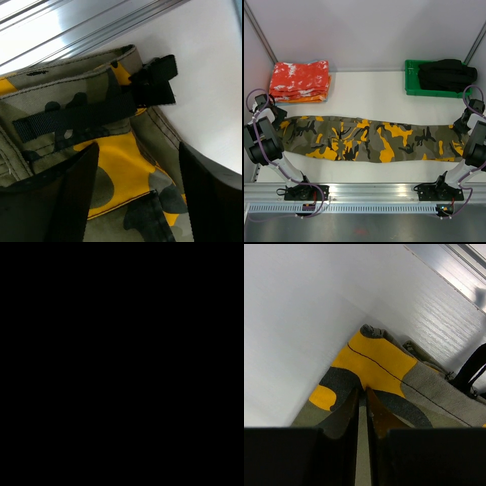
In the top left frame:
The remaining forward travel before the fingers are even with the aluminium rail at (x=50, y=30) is 54 mm.
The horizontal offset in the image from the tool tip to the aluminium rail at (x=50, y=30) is 59 mm to the left.
